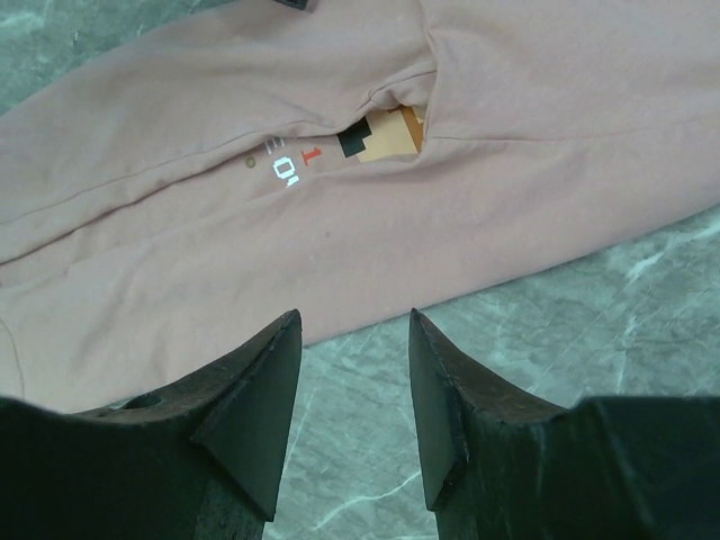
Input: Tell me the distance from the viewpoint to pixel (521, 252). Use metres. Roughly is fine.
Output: It's 0.25 metres away.
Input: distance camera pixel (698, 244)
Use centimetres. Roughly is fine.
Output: That's 23 centimetres.
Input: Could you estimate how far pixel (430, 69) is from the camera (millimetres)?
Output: 263 millimetres, roughly.
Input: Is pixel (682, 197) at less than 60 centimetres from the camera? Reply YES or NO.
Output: YES
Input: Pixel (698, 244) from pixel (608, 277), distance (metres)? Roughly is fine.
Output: roughly 0.05 metres
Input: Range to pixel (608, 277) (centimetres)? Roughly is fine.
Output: Approximately 24 centimetres.
